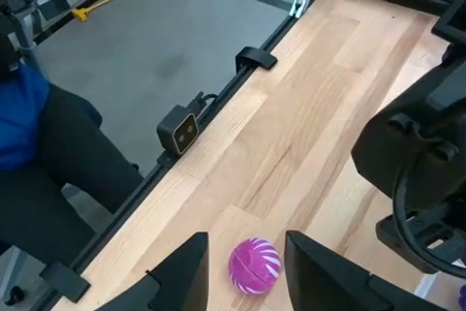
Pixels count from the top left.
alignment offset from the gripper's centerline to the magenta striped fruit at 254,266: Right 3.0 cm; down 12.7 cm.
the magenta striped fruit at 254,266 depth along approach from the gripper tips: 17.7 cm.
